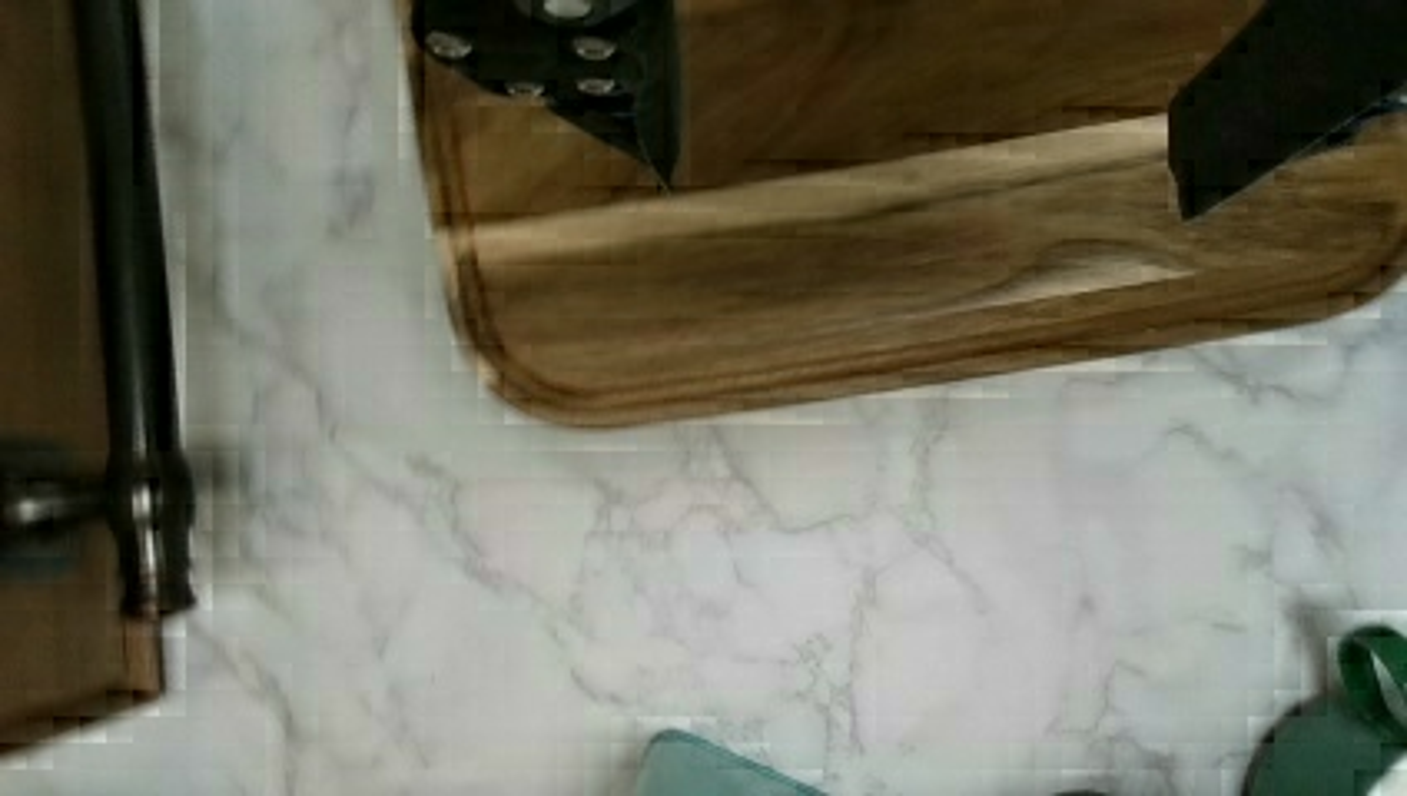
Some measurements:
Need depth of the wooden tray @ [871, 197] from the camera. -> 40.2 cm.
